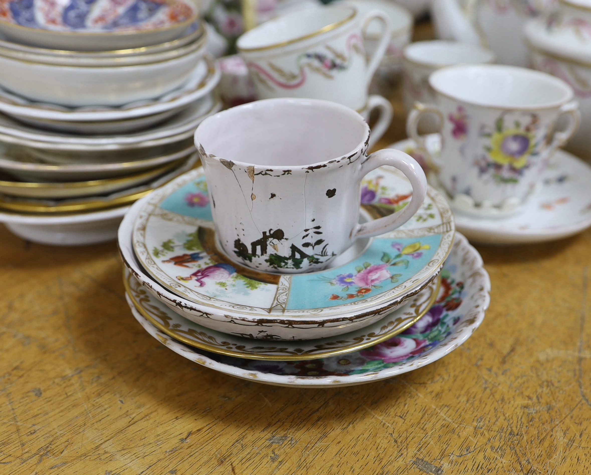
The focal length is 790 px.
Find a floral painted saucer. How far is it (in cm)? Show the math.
Location: (386, 354)
Edge pixels: (185, 357), (489, 301)
Span in pixels = √((489 - 185)² + (357 - 301)²) = 309 px
Physical span ≈ 12.1 cm
Distance from the camera = focal length · physical span / span in pixels = 790 · 12.1 / 309 = 30.9 cm
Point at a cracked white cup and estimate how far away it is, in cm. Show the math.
Location: (294, 181)
Edge pixels: (204, 167), (423, 199)
Span in pixels = √((423 - 204)² + (199 - 167)²) = 221 px
Physical span ≈ 8.8 cm
Distance from the camera = focal length · physical span / span in pixels = 790 · 8.8 / 221 = 31.5 cm
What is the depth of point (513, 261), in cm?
40.1
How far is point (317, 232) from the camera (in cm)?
31.1
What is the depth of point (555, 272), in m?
0.393
